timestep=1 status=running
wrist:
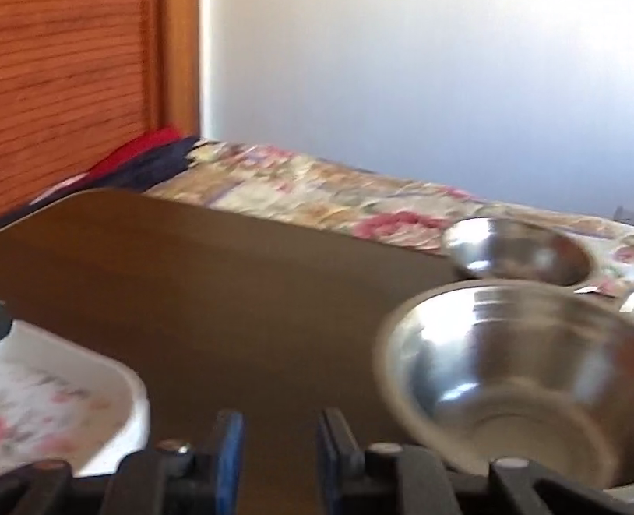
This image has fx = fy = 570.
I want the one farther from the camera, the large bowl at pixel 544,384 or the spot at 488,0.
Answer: the spot at 488,0
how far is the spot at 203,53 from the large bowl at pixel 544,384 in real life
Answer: roughly 237 centimeters
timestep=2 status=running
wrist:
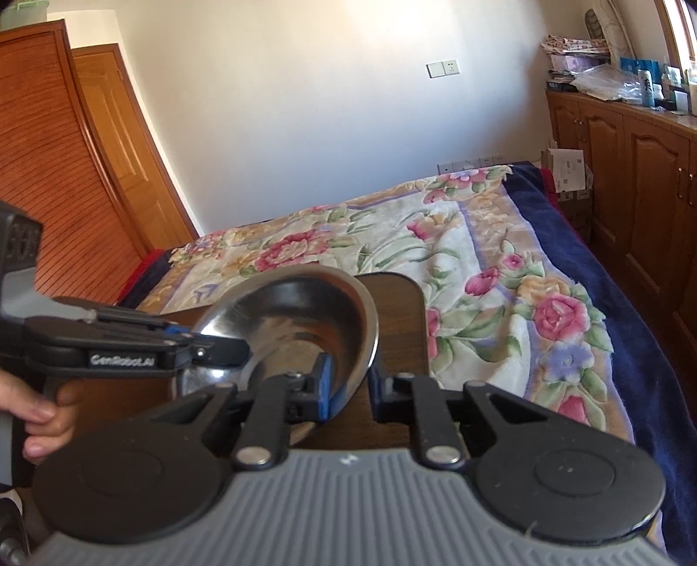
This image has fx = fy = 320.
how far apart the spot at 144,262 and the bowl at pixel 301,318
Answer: roughly 131 centimeters
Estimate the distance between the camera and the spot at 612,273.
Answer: roughly 108 centimeters
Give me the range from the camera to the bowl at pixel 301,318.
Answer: roughly 19 centimeters
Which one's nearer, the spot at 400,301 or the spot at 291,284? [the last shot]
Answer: the spot at 291,284
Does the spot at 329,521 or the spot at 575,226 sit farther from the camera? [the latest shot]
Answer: the spot at 575,226
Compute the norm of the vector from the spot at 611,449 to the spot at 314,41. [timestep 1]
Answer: roughly 213 centimeters
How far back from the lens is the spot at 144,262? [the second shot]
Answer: roughly 117 centimeters
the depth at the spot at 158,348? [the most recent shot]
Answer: roughly 15 centimeters
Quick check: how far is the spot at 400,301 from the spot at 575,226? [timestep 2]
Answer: roughly 159 centimeters
